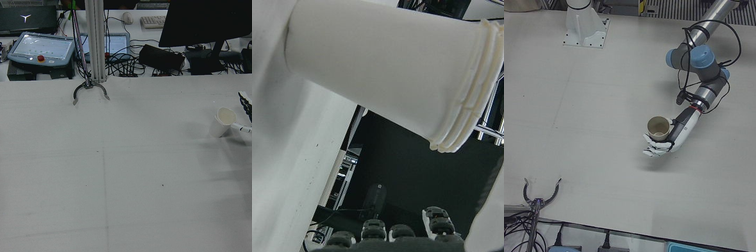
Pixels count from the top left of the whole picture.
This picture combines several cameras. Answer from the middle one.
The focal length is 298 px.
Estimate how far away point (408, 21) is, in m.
0.162
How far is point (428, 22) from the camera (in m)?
0.161
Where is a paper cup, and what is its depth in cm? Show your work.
Pixel: (389, 71)
Edge pixels: (286, 57), (491, 91)
Apparent span = sqrt((491 - 286)^2 + (91 - 57)^2) = 208 px
True span ≈ 12.1 cm
Distance = focal length * true span / apparent span = 298 * 12.1 / 208 = 17.3 cm
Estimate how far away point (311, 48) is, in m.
0.170
